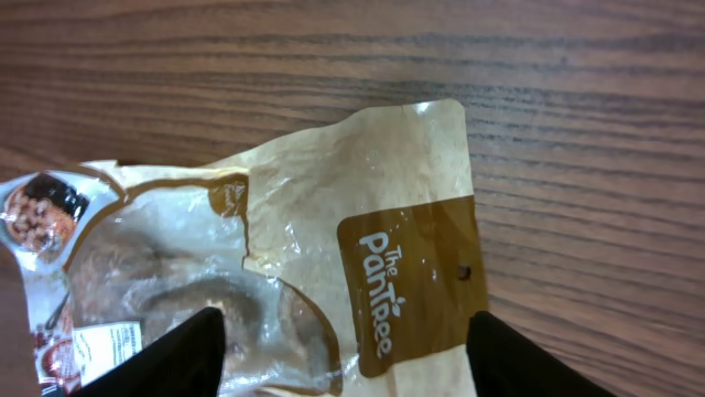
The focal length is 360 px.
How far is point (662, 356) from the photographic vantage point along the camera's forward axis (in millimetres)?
158

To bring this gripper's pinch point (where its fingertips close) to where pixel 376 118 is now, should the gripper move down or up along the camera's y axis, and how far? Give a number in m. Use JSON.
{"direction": "up", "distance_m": 0.071}

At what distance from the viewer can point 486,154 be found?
16.0 cm

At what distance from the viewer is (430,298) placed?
16.0 centimetres

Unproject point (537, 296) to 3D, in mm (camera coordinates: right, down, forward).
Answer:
(86, 45, 163)

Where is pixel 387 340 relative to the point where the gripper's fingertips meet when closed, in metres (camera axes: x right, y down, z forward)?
(0.016, 0.026, 0.058)

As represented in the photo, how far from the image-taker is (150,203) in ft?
0.545

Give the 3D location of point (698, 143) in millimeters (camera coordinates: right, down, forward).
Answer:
(144, -22, 146)

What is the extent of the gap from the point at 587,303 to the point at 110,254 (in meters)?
0.223

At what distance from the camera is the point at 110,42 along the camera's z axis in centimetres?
18.3

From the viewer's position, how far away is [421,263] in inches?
6.30

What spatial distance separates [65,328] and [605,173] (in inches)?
10.39

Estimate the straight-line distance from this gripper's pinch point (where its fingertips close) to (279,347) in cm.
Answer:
7.9

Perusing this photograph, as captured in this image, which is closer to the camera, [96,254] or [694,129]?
[694,129]

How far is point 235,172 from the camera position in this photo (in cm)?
16.9

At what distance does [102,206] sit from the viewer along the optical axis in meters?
0.168

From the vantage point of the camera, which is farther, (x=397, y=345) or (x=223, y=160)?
(x=223, y=160)

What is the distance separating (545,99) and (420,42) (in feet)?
0.197

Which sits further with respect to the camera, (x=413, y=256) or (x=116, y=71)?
(x=116, y=71)

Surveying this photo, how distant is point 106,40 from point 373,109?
144mm

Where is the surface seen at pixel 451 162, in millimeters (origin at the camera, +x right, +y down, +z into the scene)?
(46, -16, 163)

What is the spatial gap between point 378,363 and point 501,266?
71 millimetres

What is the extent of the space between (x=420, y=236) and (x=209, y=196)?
0.323 ft

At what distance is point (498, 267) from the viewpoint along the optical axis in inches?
6.48

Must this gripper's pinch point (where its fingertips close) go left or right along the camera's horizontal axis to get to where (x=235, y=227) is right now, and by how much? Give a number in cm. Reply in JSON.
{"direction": "left", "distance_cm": 5.3}
